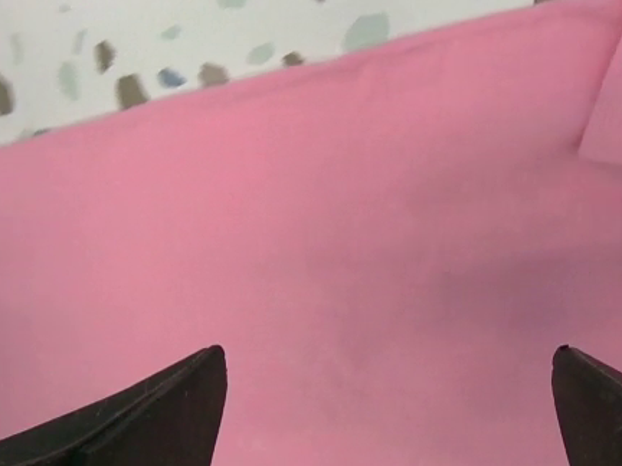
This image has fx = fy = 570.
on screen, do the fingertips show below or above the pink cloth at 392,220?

below

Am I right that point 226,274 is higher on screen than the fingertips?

yes

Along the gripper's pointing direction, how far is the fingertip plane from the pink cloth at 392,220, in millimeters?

82

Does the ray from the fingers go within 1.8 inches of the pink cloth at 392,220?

yes

